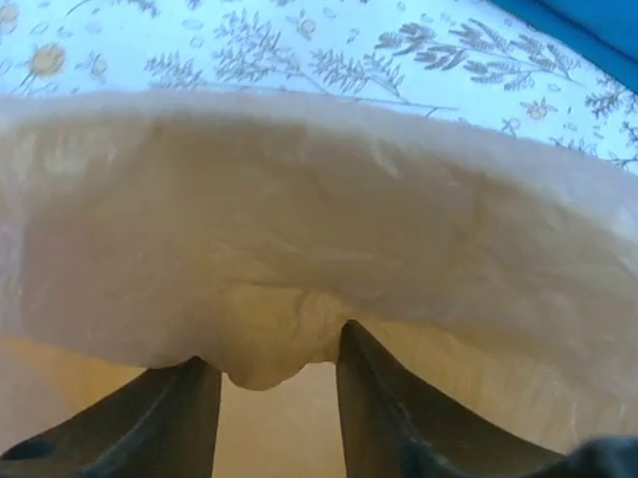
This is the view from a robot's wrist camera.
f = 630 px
the surface at (124, 80) to the surface at (378, 451) straight line ... 30.0 centimeters
the surface at (353, 83) distance from lens ... 34.4 centimeters
the surface at (42, 61) camera depth ... 34.1 centimeters
Distance (the surface at (422, 105), the surface at (42, 61)) ... 20.9 centimeters
camera distance difference the surface at (474, 10) vs the surface at (372, 387) ... 25.4 centimeters
